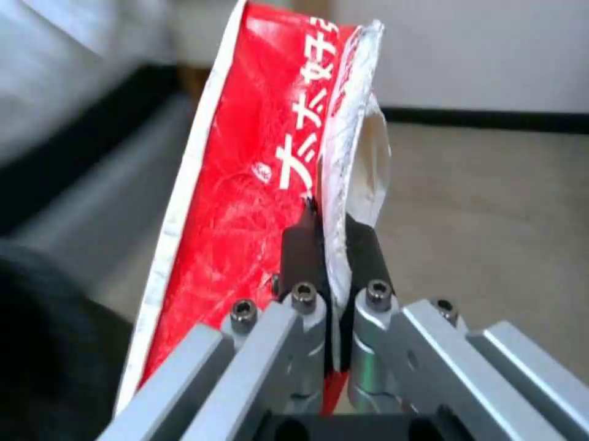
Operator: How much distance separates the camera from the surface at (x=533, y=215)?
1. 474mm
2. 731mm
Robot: 2
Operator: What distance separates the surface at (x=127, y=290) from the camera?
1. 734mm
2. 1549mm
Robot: 1
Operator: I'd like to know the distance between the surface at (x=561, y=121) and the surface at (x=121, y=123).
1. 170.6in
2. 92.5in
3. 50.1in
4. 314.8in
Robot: 3
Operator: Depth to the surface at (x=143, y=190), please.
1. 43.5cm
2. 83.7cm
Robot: 2
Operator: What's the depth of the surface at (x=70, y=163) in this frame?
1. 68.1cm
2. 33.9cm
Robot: 1
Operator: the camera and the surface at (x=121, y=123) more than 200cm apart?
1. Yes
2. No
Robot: 2
